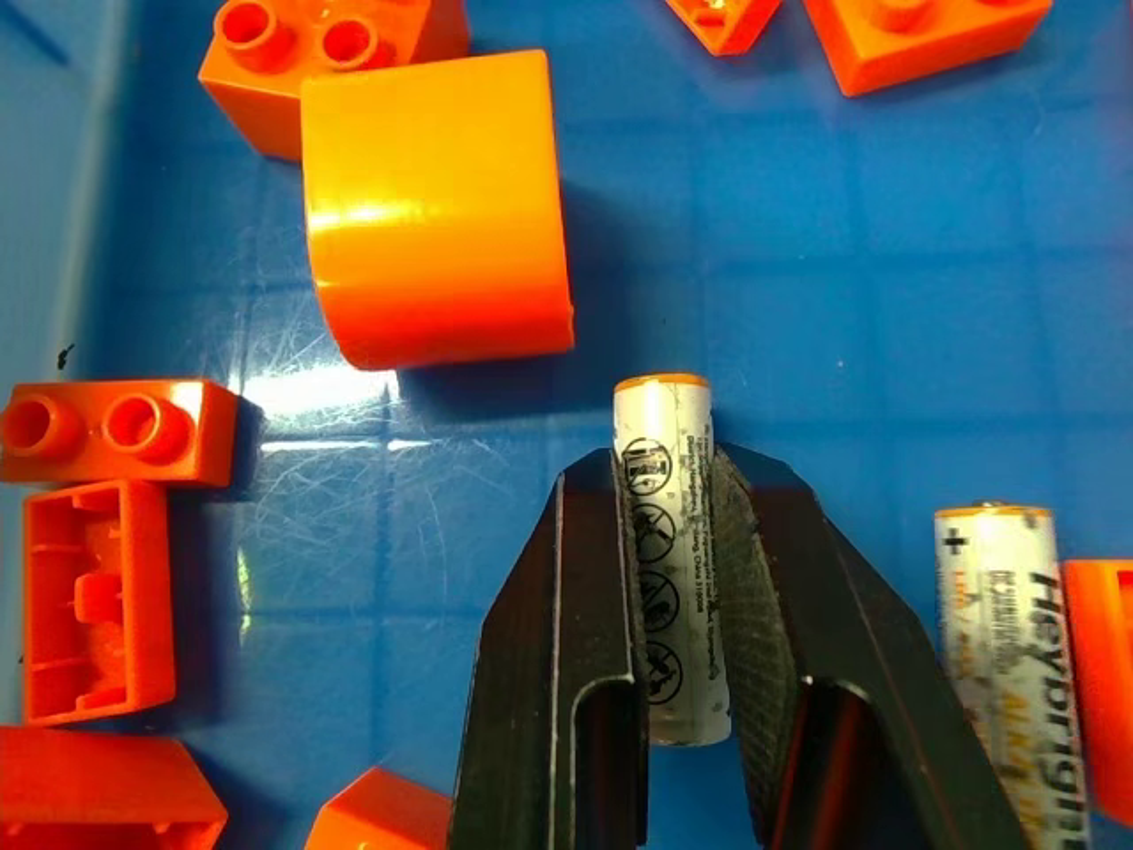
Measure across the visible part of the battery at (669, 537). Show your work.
Physical span ~ 4.9 cm
Edges: (659, 374), (683, 745)
Span in the image = sqrt((683 - 659)**2 + (745 - 374)**2) = 372 px
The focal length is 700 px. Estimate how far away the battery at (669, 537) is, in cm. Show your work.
Depth = focal length * physical span / span in the image = 700 * 4.9 / 372 = 9.2 cm
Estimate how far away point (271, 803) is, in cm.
10.4
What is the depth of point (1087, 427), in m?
0.11
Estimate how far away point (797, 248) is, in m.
0.12
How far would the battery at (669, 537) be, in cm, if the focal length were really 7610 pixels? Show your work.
Depth = focal length * physical span / span in the image = 7610 * 4.9 / 372 = 100.2 cm
